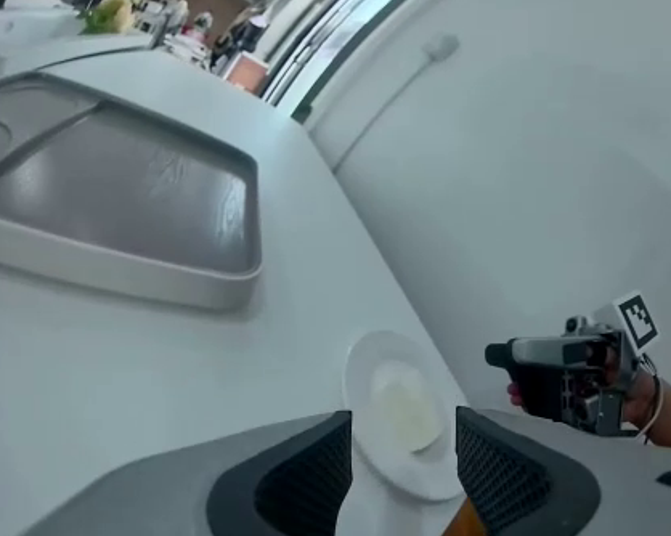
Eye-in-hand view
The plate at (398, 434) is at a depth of 16.9 centimetres.
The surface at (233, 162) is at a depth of 29.9 centimetres.
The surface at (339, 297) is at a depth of 25.8 centimetres.
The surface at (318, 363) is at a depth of 18.3 centimetres.
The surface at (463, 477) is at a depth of 6.6 centimetres.
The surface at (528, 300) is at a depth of 33.2 centimetres.
